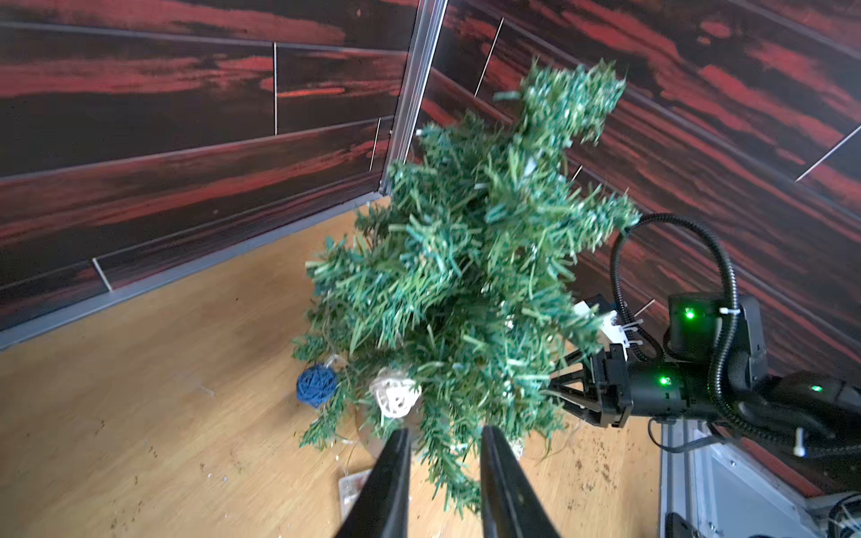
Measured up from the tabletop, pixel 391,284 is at 27.3 centimeters.
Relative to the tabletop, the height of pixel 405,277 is 28.3 centimeters.
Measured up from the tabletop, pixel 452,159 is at 31.6 centimeters.
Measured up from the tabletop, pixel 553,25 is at 39.0 centimeters.
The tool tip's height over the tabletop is 29.8 centimeters.
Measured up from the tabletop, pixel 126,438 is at 0.0 centimeters.
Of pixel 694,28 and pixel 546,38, pixel 546,38 is lower.
